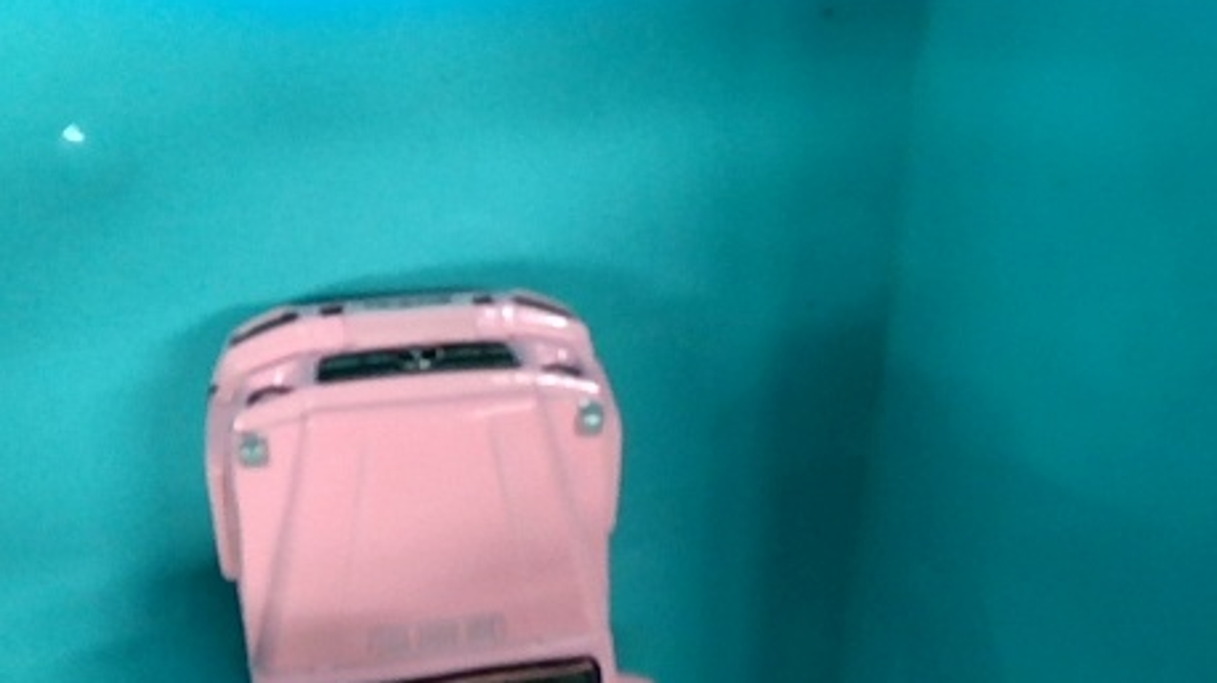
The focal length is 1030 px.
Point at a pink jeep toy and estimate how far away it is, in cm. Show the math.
Position in the image: (418, 450)
Endpoints: (253, 679), (614, 665)
Span in pixels = √((614 − 253)² + (679 − 665)²) = 361 px
Physical span ≈ 4.9 cm
Distance from the camera = focal length × physical span ÷ span in pixels = 1030 × 4.9 ÷ 361 = 14.0 cm
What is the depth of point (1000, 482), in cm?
15.4
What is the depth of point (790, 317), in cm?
16.7
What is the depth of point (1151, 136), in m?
0.118
